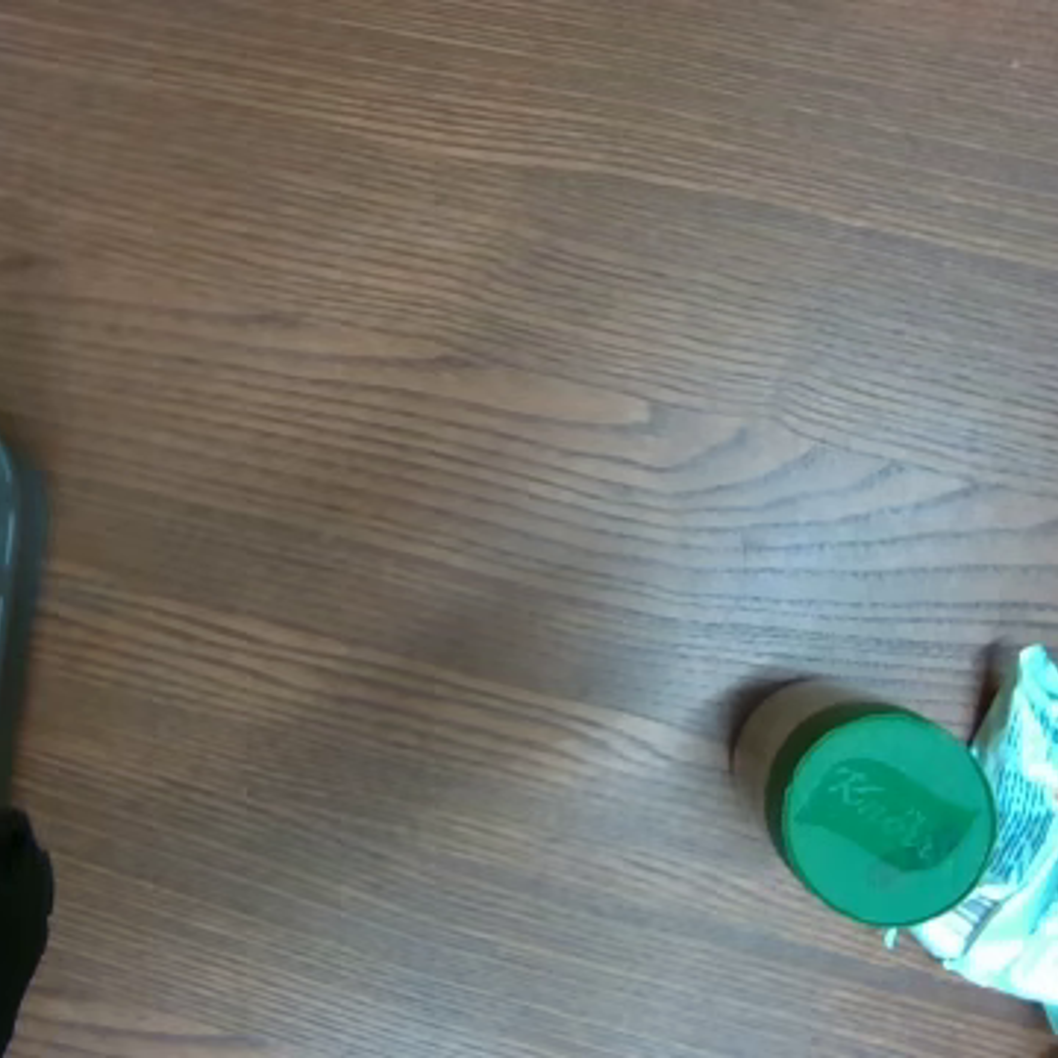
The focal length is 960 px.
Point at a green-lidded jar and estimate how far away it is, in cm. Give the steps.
Position in the image: (865, 789)
Endpoints: (794, 869), (937, 725)
Span in the image = sqrt((937 - 794)^2 + (869 - 725)^2) = 203 px
True span: about 6.3 cm
Distance = focal length * true span / span in the image = 960 * 6.3 / 203 = 29.8 cm
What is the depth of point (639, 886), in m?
0.38
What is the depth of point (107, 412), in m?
0.39
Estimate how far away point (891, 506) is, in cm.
37.8
